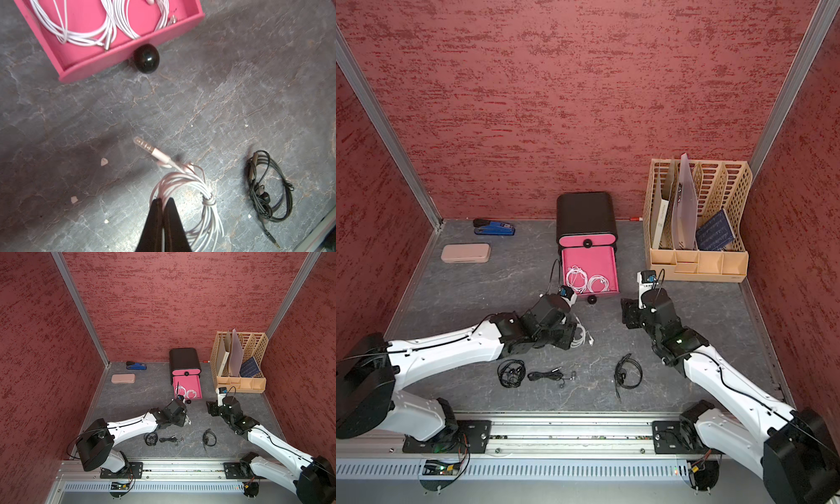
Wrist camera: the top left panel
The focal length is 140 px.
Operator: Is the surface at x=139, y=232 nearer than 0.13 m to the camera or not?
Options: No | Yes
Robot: No
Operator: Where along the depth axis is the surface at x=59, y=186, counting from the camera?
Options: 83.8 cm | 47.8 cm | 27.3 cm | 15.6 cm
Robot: 15.6 cm
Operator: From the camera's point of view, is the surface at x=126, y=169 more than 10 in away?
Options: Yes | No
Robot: No
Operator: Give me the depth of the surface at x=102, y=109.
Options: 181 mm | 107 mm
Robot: 181 mm
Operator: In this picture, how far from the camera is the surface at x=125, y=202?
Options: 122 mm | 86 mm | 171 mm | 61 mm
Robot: 171 mm
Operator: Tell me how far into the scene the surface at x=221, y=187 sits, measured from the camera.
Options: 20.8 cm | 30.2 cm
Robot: 20.8 cm
